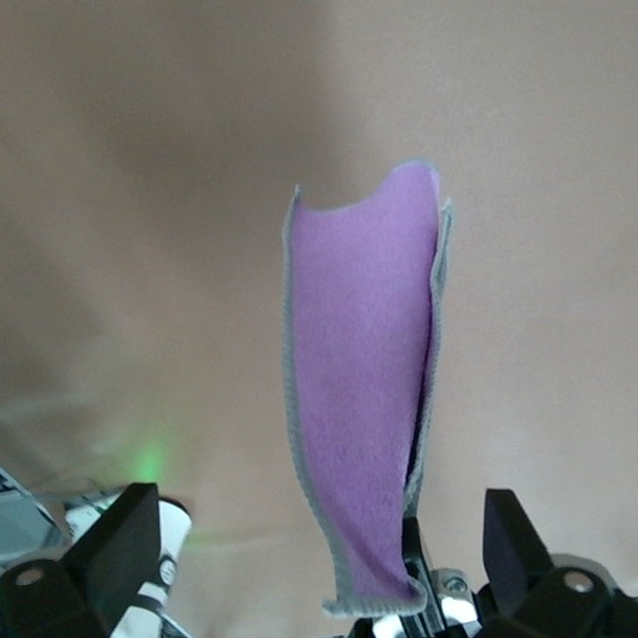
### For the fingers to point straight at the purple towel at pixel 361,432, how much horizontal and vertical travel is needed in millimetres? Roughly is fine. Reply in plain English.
The lateral and vertical move bringing the gripper in line with the purple towel is 11 mm to the right and 13 mm up.

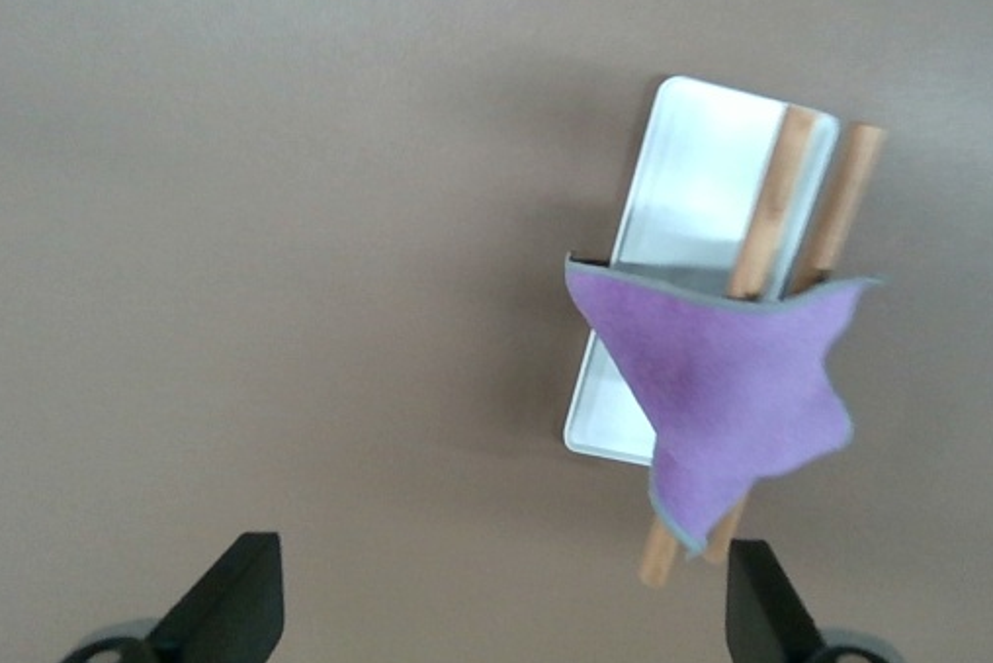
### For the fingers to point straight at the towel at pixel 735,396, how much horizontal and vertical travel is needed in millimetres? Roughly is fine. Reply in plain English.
The lateral and vertical move bringing the gripper in line with the towel at pixel 735,396 is 91 mm to the right and 1 mm up.

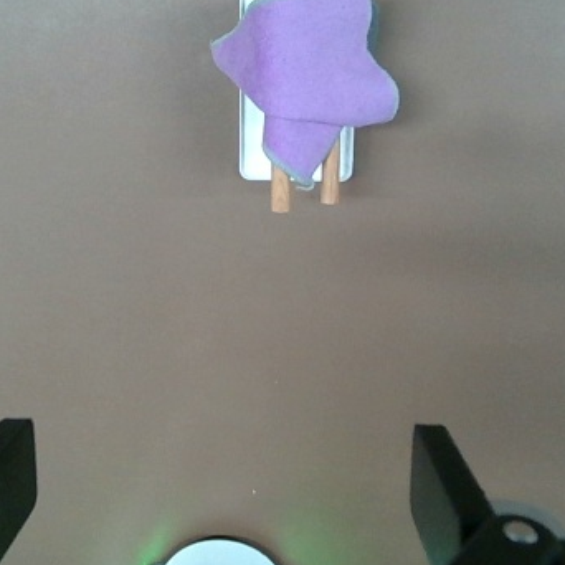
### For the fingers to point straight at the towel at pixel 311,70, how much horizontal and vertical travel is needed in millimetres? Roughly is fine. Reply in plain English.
The lateral and vertical move bringing the gripper in line with the towel at pixel 311,70 is 42 mm to the right and 142 mm up.

